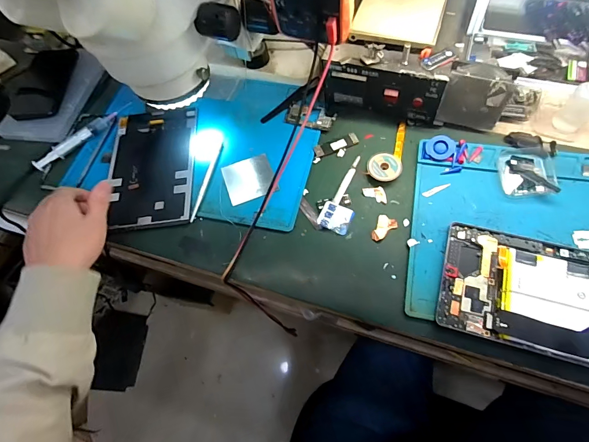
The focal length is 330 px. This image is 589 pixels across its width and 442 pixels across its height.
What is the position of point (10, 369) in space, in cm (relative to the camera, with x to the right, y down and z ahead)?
(-24.4, 12.8, 31.4)

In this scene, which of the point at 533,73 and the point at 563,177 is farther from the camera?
the point at 533,73

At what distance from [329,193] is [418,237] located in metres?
0.127

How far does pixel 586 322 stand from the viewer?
319mm

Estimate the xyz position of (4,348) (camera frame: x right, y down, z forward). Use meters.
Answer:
(-0.249, 0.111, 0.315)

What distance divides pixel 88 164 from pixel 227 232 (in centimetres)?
24.9

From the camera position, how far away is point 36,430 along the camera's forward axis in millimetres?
319

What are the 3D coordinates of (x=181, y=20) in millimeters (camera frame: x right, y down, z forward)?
(-101, -183, 315)

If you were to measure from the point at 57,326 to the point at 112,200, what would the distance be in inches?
7.44

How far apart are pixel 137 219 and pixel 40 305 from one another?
0.148 metres

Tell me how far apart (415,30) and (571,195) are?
28.4 cm

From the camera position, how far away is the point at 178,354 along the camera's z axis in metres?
1.101

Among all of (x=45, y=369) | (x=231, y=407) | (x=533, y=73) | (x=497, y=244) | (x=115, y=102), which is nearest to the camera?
(x=45, y=369)

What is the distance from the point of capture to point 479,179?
417 millimetres

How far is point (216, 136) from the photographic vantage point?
1.673 feet

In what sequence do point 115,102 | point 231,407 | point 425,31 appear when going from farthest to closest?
point 231,407, point 115,102, point 425,31

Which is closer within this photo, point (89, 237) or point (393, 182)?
point (89, 237)

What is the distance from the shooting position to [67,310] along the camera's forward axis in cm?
35.4

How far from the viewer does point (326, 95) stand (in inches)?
19.56

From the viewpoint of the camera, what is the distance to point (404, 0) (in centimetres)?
44.7

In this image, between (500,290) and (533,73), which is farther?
(533,73)

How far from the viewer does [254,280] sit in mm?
409

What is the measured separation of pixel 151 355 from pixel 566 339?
3.751 feet
